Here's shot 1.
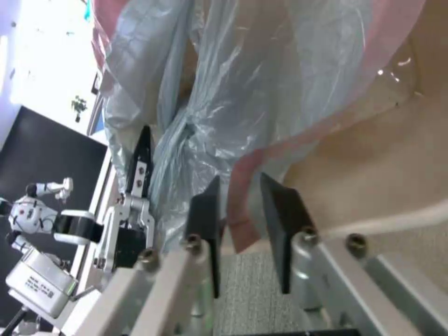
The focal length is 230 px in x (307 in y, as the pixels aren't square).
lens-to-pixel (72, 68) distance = 4.64 m
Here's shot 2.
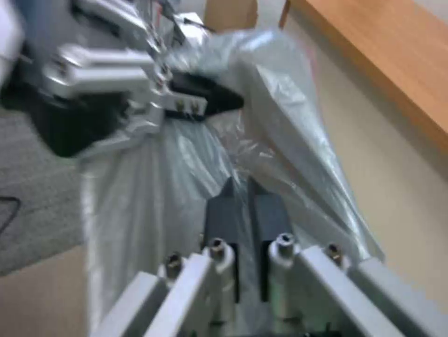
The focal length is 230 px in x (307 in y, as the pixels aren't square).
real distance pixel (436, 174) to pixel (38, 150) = 0.79 m
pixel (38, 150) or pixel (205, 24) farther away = pixel (205, 24)
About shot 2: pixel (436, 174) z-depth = 0.24 m
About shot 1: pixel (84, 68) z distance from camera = 4.73 m
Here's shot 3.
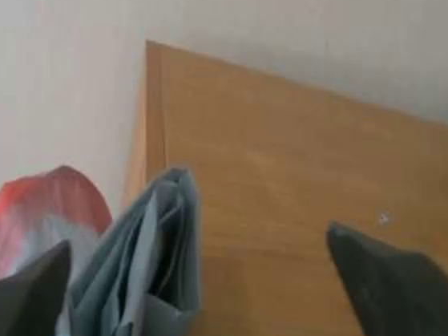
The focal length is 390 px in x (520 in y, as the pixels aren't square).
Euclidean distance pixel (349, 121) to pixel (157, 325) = 0.30 m
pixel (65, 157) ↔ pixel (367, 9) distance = 0.35 m
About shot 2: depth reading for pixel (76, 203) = 0.54 m
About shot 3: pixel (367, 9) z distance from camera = 0.44 m
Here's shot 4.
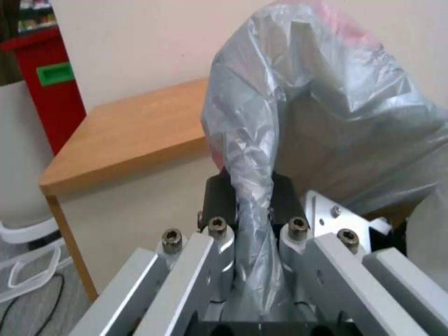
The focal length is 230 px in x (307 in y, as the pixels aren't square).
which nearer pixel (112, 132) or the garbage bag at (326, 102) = the garbage bag at (326, 102)
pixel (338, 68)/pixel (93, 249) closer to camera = pixel (338, 68)
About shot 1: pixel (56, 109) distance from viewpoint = 4.66 m
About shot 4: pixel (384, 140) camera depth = 0.12 m
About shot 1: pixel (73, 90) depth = 4.71 m
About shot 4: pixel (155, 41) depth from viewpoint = 0.58 m
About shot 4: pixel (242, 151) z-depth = 0.11 m
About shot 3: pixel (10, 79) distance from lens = 0.39 m
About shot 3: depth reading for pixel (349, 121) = 0.38 m
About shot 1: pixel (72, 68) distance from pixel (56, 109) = 0.71 m
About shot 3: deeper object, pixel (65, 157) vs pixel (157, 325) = pixel (65, 157)
